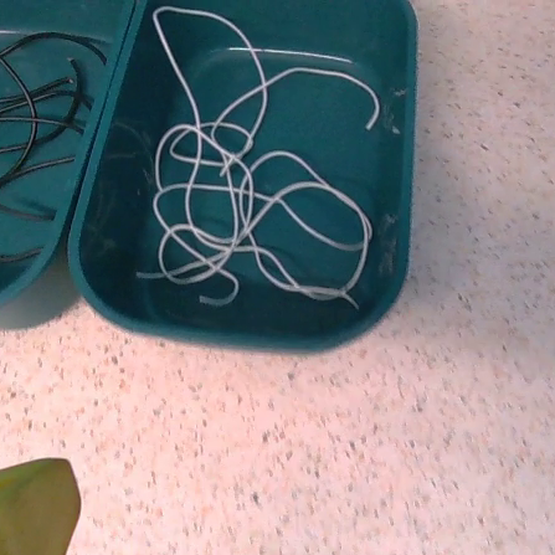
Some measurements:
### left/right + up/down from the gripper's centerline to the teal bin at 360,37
Right: 3.1 centimeters, up: 8.8 centimeters.

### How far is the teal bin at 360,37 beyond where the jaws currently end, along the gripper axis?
Approximately 30.2 centimeters.

